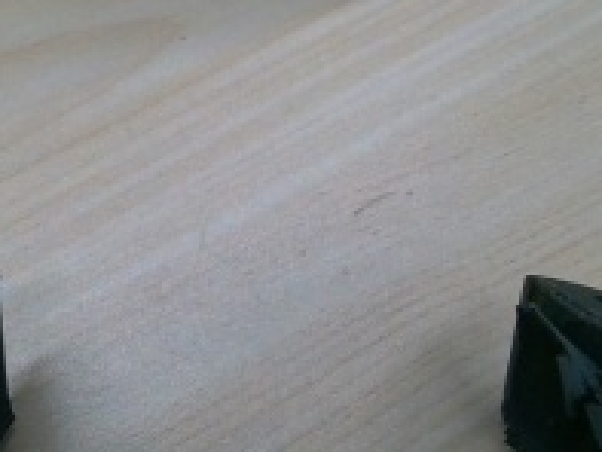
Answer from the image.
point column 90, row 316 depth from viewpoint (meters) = 0.105
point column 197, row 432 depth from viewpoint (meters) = 0.097
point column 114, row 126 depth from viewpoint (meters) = 0.127
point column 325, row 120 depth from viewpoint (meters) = 0.134
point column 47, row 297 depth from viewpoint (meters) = 0.106
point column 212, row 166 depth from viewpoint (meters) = 0.125
